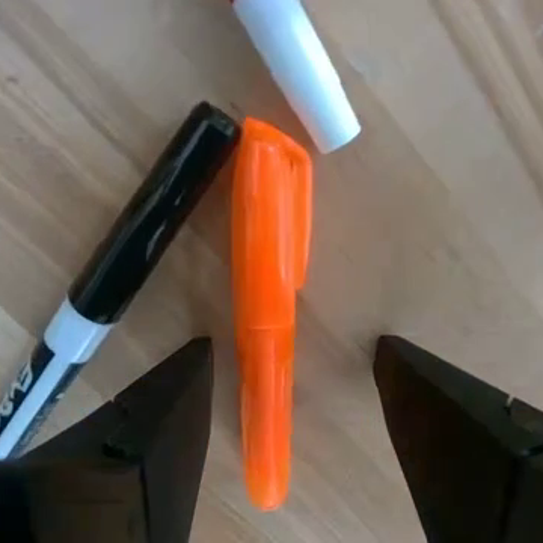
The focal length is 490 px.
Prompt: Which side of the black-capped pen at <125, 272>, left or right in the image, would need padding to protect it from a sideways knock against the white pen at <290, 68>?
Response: right

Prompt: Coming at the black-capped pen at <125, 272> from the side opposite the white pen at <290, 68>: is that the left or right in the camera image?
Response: left

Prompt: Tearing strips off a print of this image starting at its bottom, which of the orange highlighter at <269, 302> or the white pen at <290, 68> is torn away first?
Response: the orange highlighter

